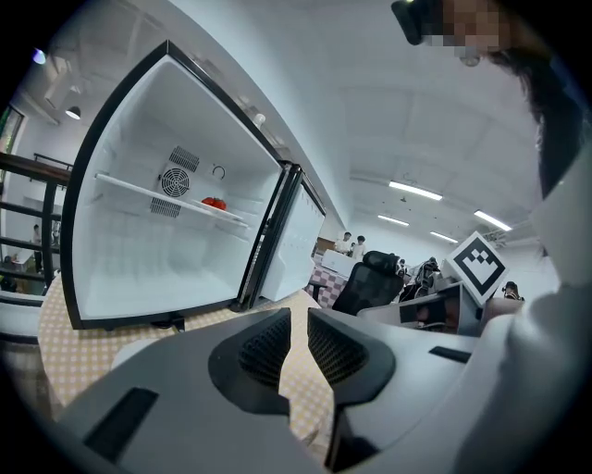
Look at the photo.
Question: which is deeper the spot at (226, 123) or the spot at (280, 162)
Answer: the spot at (280, 162)

Question: please estimate depth for the spot at (375, 287)
Answer: 1.075 m

Question: Please identify which of the spot at (284, 257) and the spot at (253, 324) is nearest the camera.
Answer: the spot at (253, 324)

Question: Between the spot at (337, 291) and the spot at (239, 172), which is nearer the lens?
Answer: the spot at (239, 172)

